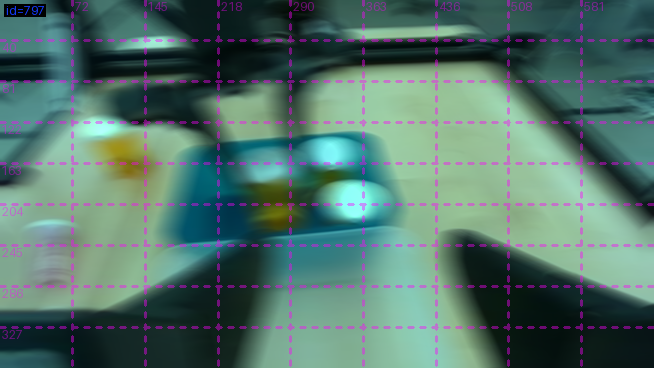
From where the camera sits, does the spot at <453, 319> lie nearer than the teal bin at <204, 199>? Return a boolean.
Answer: true
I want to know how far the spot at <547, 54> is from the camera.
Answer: 2621 millimetres
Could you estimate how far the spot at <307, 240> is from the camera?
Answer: 259 millimetres
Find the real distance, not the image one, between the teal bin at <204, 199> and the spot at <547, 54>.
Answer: 3140 millimetres
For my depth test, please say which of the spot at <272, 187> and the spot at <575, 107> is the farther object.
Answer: the spot at <575, 107>
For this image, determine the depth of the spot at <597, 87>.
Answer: 2244 millimetres
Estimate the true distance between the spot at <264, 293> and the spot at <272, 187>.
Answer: 161 millimetres
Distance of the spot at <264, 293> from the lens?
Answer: 96 millimetres
